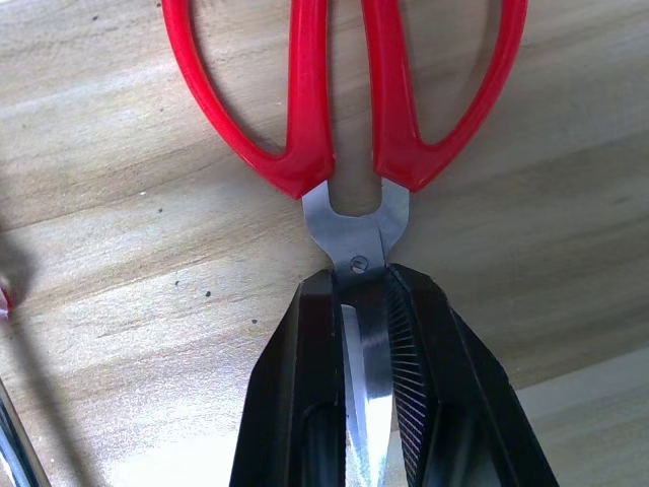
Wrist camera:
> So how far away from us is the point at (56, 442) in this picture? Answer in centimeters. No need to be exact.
10 cm
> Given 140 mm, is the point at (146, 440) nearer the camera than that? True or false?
true
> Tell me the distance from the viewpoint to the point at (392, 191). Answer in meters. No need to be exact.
0.10 m
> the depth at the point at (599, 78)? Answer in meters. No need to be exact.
0.10 m
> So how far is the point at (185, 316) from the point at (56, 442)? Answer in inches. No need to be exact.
2 in
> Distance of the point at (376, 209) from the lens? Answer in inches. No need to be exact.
4 in
